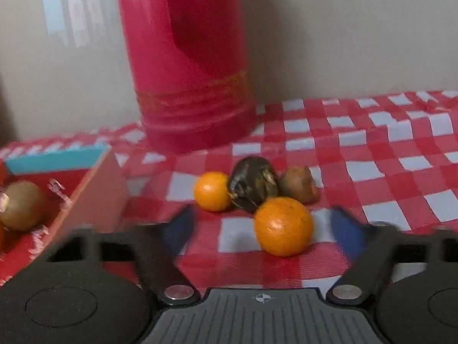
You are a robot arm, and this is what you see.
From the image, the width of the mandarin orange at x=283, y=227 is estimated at 3.8 cm.
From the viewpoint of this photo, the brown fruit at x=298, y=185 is 21.4 cm away.
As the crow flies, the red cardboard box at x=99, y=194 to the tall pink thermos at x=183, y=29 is 16.5 cm.
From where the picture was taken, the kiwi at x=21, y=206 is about 18.9 cm away.
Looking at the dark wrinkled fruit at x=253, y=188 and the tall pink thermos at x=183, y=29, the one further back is the tall pink thermos.
